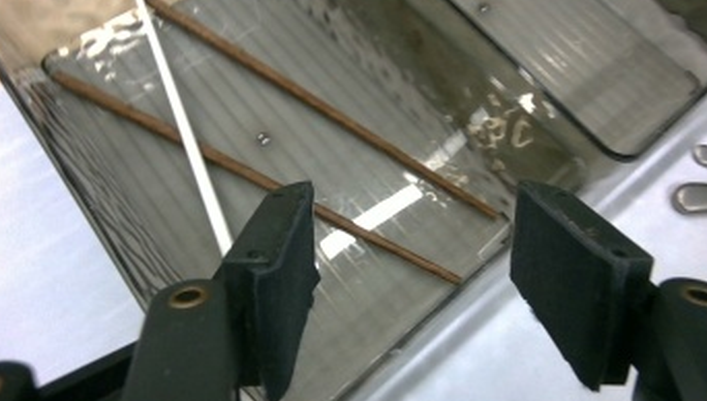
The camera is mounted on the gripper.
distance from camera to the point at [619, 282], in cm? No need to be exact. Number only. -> 7
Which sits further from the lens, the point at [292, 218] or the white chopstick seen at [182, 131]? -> white chopstick seen at [182, 131]
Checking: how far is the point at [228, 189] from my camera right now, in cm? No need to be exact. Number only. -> 24
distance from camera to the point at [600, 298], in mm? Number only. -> 70
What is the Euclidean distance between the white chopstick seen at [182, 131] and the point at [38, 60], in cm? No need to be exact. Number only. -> 10
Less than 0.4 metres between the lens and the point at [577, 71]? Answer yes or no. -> yes
